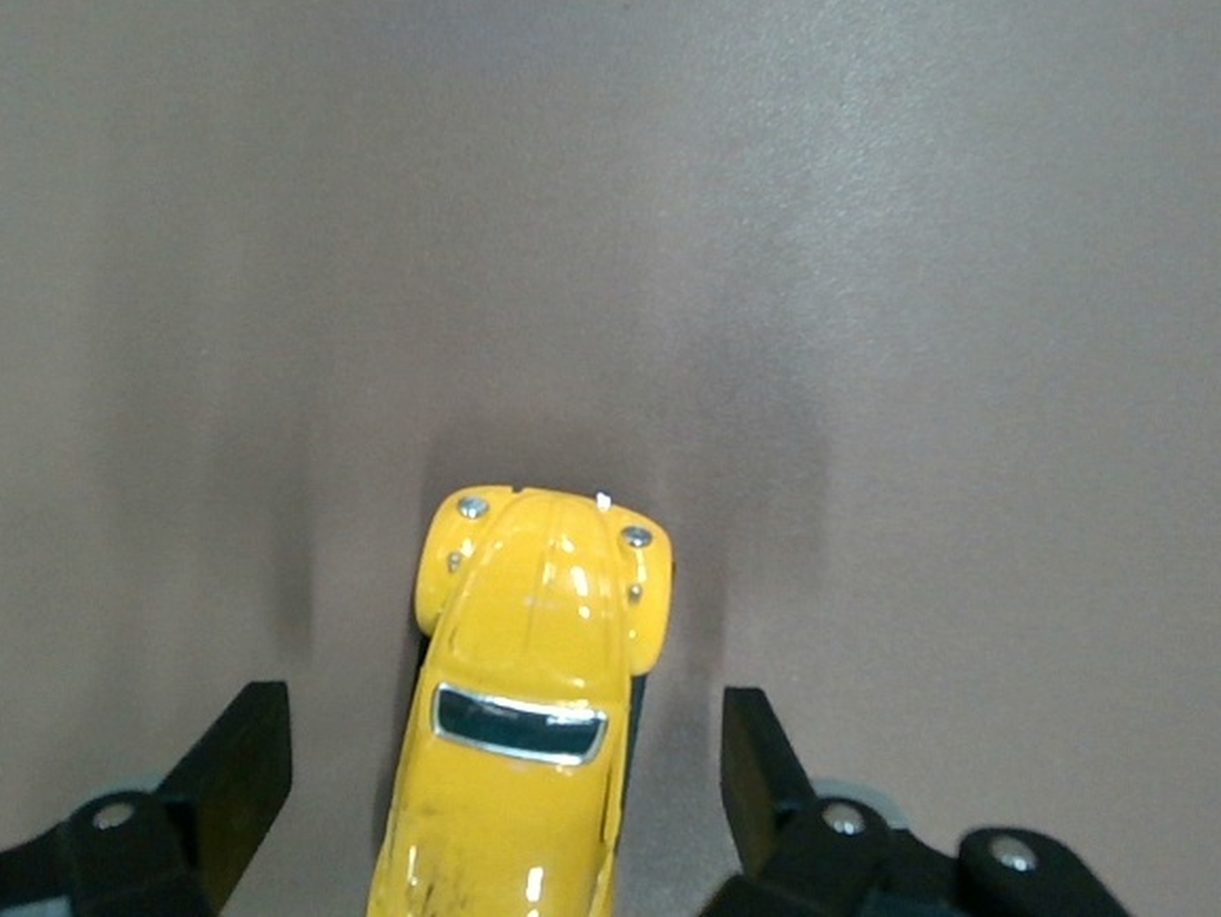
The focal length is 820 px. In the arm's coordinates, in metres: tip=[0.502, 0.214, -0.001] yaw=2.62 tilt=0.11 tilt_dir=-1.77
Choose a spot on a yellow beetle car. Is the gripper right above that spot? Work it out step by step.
Yellow beetle car: pixel (522, 730)
Going straight down, the gripper lands at: (513, 710)
Gap right in the picture ≈ 0.005 m
Gap up in the picture ≈ 0.009 m, after correcting for the viewing angle (in raw pixels, the point is below the landing spot)
Picture right, in the arm's axes = (cos(yaw), sin(yaw)) = (cos(2.62), sin(2.62)) = (-0.867, 0.498)
Picture up, in the arm's axes = (-sin(yaw), cos(yaw)) = (-0.498, -0.867)
Move = gap right × picture right + gap up × picture up = 0.005 × (-0.867, 0.498) + 0.009 × (-0.498, -0.867) = (-0.009, -0.005) m
New position = tip + move = (0.502, 0.214) + (-0.009, -0.005) = (0.493, 0.209) m
Length of the move = √((-0.009)² + (-0.005)²) = 0.010 m
Lined up (within 0.02 m)? 0.010 < 0.02, so yes
